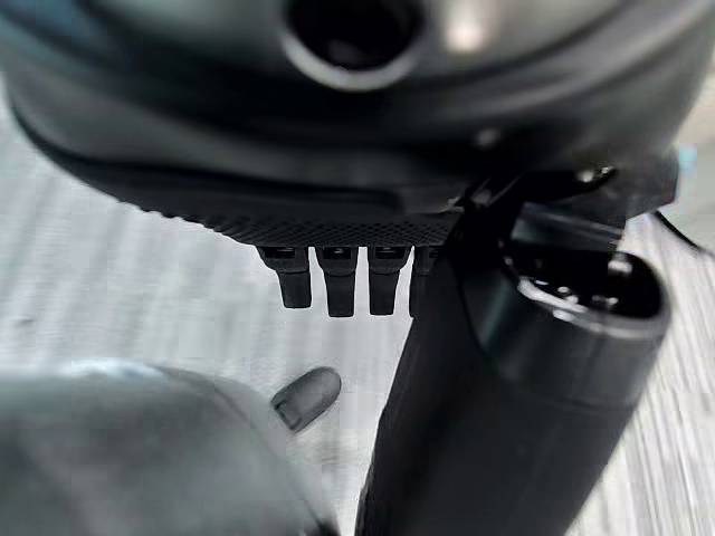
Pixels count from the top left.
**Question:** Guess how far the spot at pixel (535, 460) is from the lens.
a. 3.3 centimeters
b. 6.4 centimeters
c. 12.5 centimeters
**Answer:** b. 6.4 centimeters

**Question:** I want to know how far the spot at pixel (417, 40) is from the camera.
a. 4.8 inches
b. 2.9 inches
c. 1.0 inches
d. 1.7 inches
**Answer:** d. 1.7 inches

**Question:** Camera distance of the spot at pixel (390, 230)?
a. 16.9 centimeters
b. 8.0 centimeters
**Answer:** b. 8.0 centimeters

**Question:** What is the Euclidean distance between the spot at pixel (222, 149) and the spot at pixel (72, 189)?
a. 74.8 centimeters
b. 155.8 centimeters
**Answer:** a. 74.8 centimeters

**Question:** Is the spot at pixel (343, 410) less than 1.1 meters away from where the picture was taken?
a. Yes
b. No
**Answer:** a. Yes

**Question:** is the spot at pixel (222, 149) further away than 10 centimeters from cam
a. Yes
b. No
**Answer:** b. No

